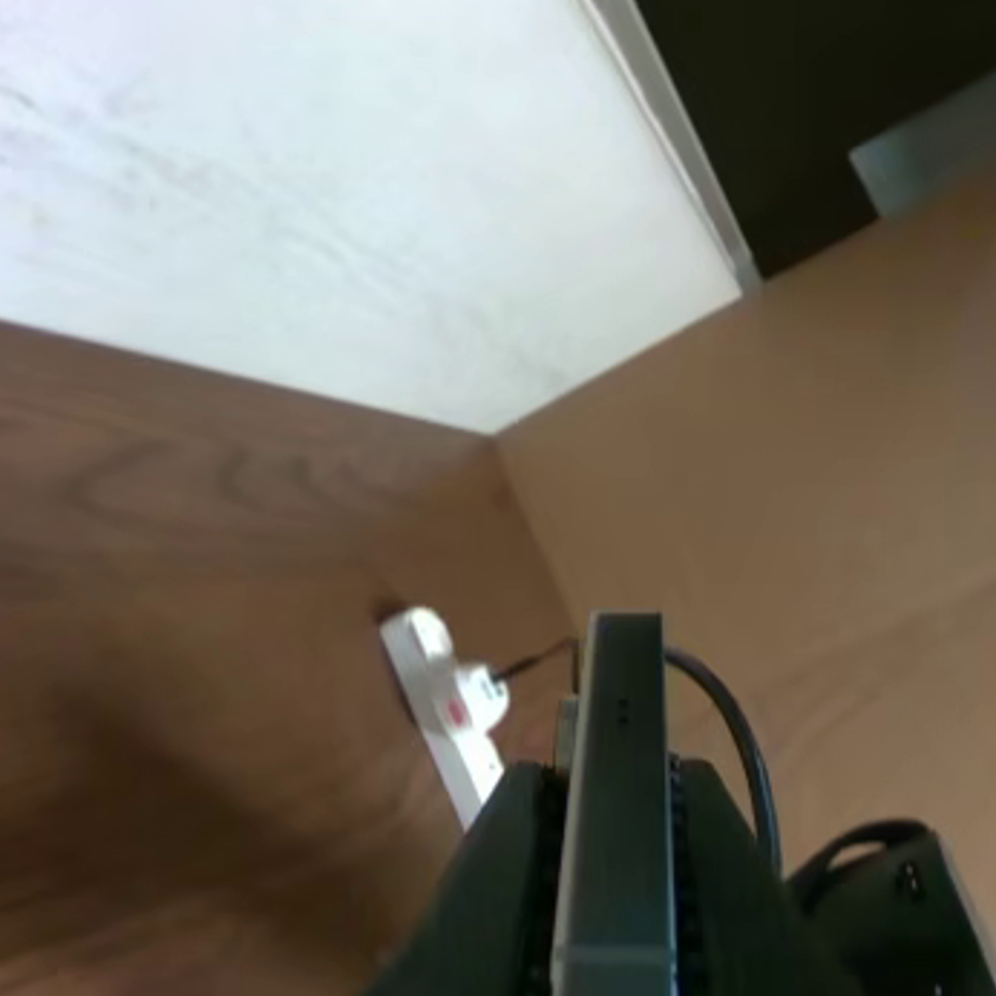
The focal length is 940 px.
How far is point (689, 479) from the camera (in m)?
1.091
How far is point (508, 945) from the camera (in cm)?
6.2
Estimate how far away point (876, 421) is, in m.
1.026
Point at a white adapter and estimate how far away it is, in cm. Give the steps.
Position in the image: (453, 692)
Edge pixels: (417, 727), (504, 688)
Span in the image = sqrt((504 - 417)^2 + (727 - 688)^2) = 95 px
Actual span: about 7.2 cm
Depth = focal length * actual span / span in the image = 940 * 7.2 / 95 = 71.2 cm
